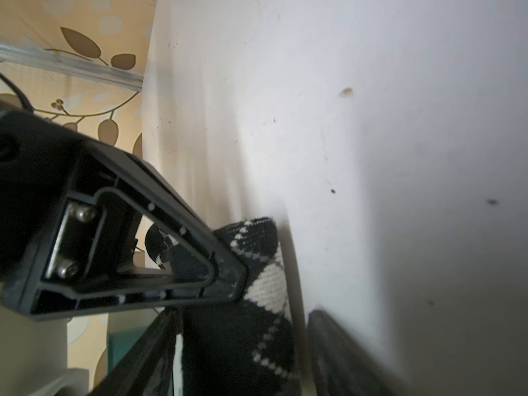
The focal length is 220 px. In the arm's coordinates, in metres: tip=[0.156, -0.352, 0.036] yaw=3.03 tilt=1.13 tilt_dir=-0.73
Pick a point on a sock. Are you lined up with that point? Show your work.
Sock: at (266, 284)
Where the gripper would land if lowered vertically: (241, 326)
Error right in the image: about 0.009 m
Error up in the image: about 0.017 m
Image right, in the arm's axes = (cos(yaw), sin(yaw)) = (cos(3.03), sin(3.03)) = (-0.994, 0.111)
Image up, in the arm's axes = (-sin(yaw), cos(yaw)) = (-0.111, -0.994)
Move = error right * image right + error up * image up = 0.009 * (-0.994, 0.111) + 0.017 * (-0.111, -0.994) = (-0.011, -0.016) m
New position = tip + move = (0.156, -0.352) + (-0.011, -0.016) = (0.145, -0.368) m
Length of the move = sqrt((-0.011)^2 + (-0.016)^2) = 0.019 m
Lined up (within 0.02 m)? 0.019 < 0.02, so yes
